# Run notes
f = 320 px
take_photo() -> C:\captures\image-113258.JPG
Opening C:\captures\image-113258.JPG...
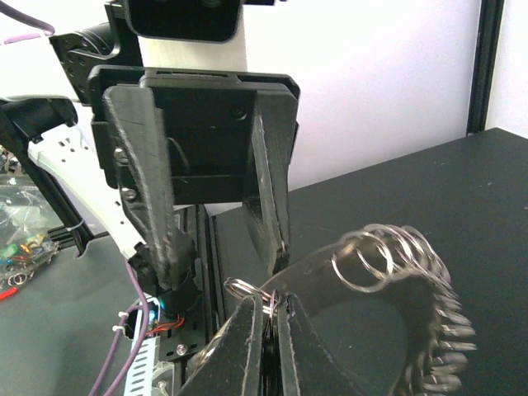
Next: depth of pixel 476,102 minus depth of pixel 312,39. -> Close to 13.1 cm.
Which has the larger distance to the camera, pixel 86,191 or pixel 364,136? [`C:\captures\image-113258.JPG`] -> Pixel 364,136 is the more distant one.
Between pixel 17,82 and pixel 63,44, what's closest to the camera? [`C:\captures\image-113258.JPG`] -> The nearer one is pixel 63,44.
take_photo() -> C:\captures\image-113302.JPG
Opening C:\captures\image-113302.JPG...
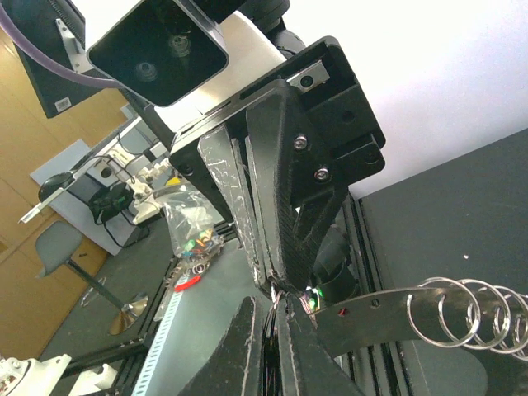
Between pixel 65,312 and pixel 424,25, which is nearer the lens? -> That would be pixel 424,25.
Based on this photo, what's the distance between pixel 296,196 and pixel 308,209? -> It comes to 1.0 cm.
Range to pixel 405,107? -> That's 66.4 cm.
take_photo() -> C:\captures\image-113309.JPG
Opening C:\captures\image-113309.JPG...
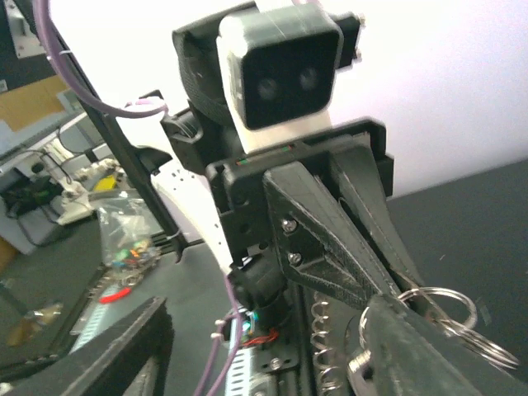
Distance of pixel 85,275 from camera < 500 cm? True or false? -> true
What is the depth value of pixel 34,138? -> About 70.9 cm from the camera.
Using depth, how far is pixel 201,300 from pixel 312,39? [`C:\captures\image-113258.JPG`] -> Best guess: 54.8 cm.
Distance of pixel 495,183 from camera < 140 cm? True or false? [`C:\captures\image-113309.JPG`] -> true
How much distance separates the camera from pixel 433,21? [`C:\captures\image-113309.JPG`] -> 59.9 cm from the camera.
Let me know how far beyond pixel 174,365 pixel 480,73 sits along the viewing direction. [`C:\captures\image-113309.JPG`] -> It's 9.1 cm farther away.
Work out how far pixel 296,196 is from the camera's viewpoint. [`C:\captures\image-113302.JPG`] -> It's 15.9 cm away.
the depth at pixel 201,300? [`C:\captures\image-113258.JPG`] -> Somewhere near 52.2 cm.
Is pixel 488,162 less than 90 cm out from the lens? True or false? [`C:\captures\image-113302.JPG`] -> true
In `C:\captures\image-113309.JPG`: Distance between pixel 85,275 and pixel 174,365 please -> ~232.6 cm
